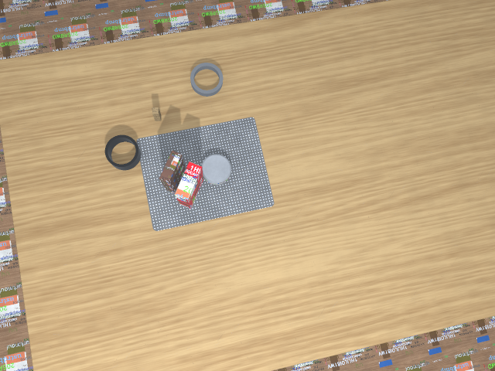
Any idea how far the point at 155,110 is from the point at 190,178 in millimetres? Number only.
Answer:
276
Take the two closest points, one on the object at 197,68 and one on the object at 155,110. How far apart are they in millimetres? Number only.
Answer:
123
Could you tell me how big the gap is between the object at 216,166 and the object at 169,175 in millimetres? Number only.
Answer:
45
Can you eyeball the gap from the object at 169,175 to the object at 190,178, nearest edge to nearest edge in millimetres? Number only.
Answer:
25
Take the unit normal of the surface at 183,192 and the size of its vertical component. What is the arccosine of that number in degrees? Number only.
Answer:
1
